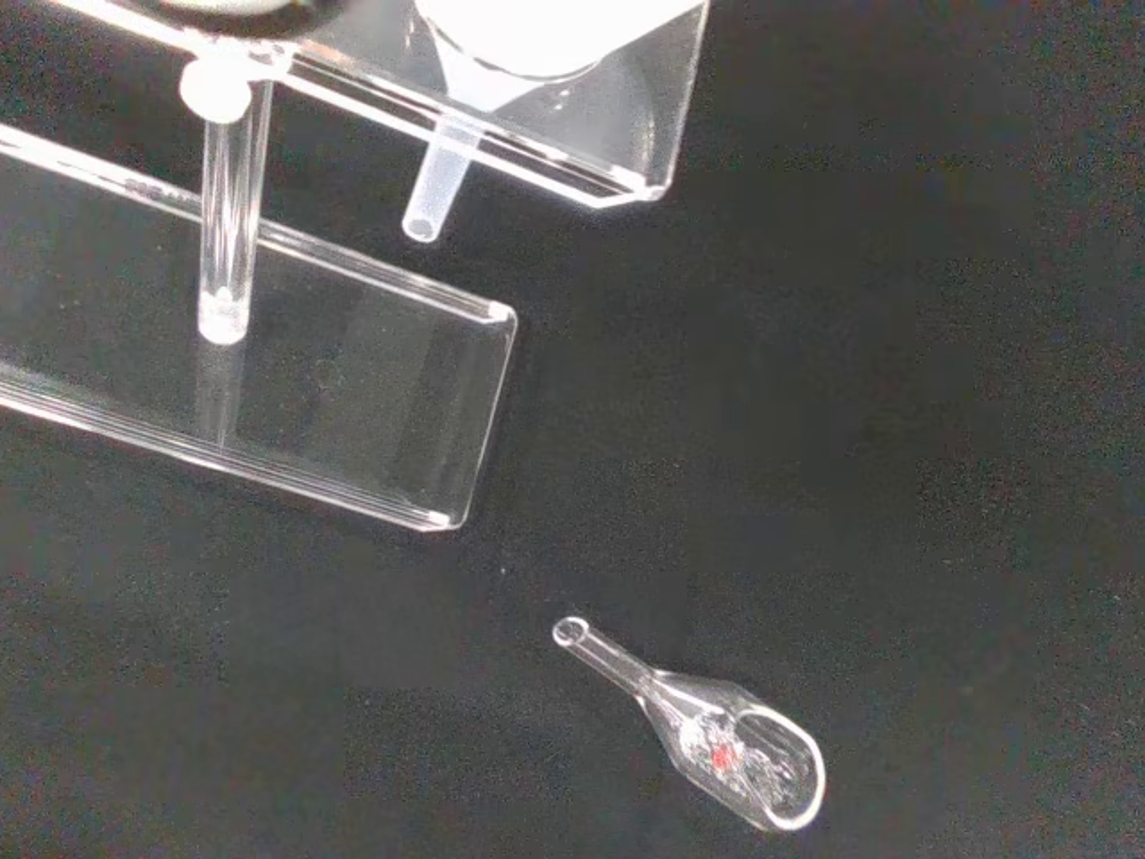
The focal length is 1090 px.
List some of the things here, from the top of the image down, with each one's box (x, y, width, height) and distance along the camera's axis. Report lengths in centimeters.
1. clear glass weighing funnel: [36, 0, 671, 208]; 23.6 cm
2. clear acrylic rack: [0, 0, 707, 532]; 38.2 cm
3. clear glass weighing funnel: [553, 617, 272, 215]; 38.0 cm

